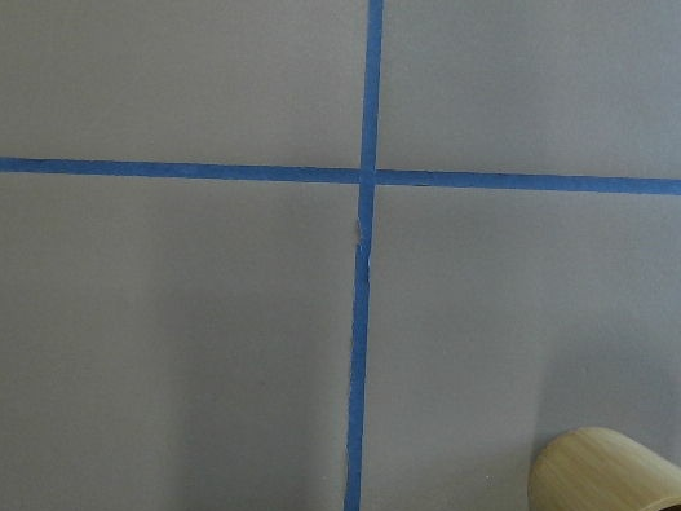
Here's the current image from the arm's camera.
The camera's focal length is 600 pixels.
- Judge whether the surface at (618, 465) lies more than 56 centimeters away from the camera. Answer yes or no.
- no
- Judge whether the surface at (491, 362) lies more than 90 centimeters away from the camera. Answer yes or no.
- no
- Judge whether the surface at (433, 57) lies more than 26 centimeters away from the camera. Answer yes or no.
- yes
